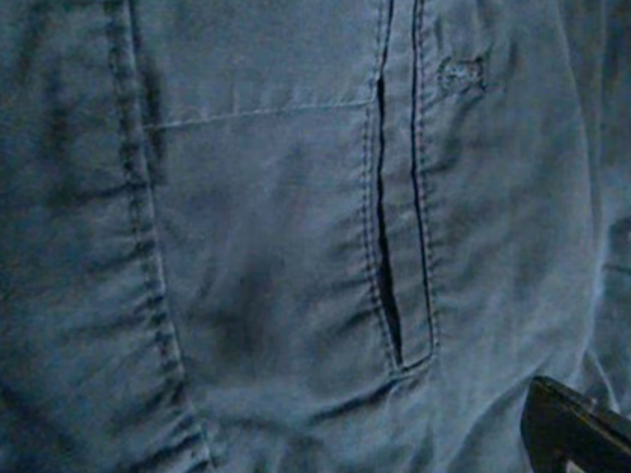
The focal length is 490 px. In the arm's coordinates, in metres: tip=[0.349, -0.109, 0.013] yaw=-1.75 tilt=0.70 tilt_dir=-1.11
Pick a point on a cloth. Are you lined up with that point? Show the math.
Cloth: pixel (252, 203)
Going straight down, the gripper lands at: (255, 389)
Error right in the image ~ -0.001 m
Error up in the image ~ 0.039 m
Image right, in the arm's axes = (cos(yaw), sin(yaw)) = (cos(-1.75), sin(-1.75)) = (-0.178, -0.984)
Image up, in the arm's axes = (-sin(yaw), cos(yaw)) = (0.984, -0.178)
Move = error right * image right + error up * image up = -0.001 * (-0.178, -0.984) + 0.039 * (0.984, -0.178) = (0.039, -0.006) m
New position = tip + move = (0.349, -0.109) + (0.039, -0.006) = (0.388, -0.115) m
Distance to move = sqrt(0.039**2 + (-0.006)**2) = 0.039 m
Lined up (within 0.02 m)? 0.039 >= 0.02, so no
